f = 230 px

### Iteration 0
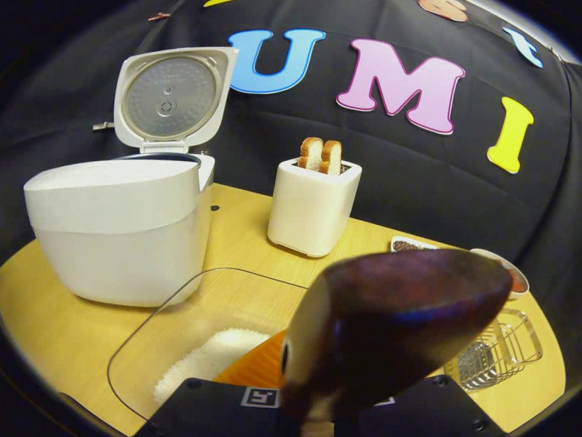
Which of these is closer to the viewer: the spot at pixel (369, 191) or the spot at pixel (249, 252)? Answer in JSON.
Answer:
{"value": "spot at pixel (249, 252)"}
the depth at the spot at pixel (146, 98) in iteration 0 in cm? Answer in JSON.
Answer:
{"value_cm": 31.9}

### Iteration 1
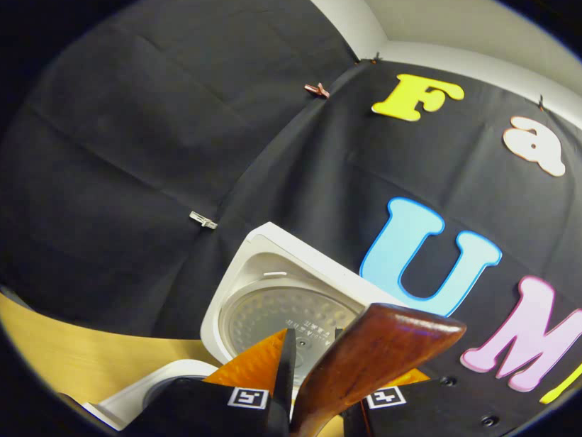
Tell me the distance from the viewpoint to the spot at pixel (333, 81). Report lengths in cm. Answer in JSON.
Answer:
{"value_cm": 85.4}
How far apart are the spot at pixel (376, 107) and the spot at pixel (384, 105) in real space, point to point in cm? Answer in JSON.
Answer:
{"value_cm": 3.4}
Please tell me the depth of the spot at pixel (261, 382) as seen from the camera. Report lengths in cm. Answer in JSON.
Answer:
{"value_cm": 7.7}

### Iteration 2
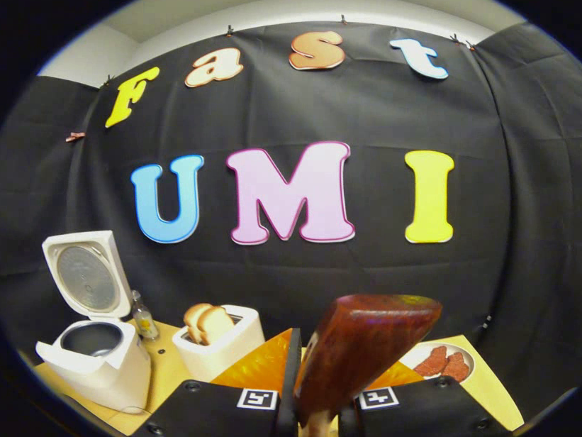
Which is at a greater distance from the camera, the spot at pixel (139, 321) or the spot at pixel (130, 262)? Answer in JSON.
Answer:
{"value": "spot at pixel (130, 262)"}
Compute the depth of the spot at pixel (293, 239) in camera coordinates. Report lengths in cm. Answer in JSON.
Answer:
{"value_cm": 62.2}
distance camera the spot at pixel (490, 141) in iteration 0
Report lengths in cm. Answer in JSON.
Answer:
{"value_cm": 45.8}

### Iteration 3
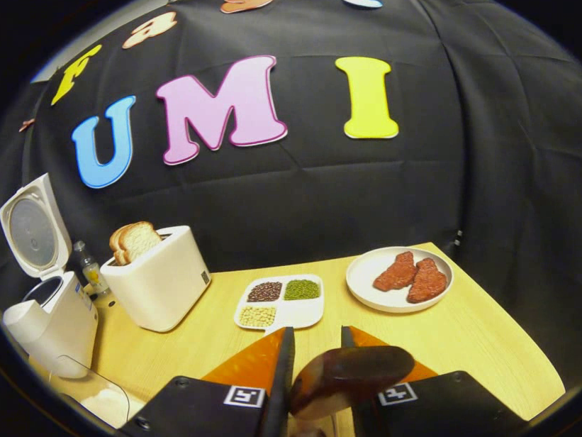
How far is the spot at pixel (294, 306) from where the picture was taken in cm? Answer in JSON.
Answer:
{"value_cm": 35.1}
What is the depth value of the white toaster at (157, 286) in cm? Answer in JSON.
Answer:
{"value_cm": 34.1}
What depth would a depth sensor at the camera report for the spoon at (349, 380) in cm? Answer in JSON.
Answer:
{"value_cm": 5.0}
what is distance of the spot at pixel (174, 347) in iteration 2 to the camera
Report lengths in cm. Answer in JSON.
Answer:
{"value_cm": 52.0}
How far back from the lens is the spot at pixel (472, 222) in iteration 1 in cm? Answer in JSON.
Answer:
{"value_cm": 43.9}
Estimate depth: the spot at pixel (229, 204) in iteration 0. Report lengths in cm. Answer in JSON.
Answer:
{"value_cm": 57.1}
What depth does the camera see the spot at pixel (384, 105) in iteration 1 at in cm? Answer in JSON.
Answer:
{"value_cm": 65.5}
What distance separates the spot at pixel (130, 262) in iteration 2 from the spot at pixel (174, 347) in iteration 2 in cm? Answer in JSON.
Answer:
{"value_cm": 40.6}
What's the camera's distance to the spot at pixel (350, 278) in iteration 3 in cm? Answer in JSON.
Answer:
{"value_cm": 38.6}
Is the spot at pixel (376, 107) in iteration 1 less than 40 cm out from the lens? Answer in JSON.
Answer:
{"value": false}
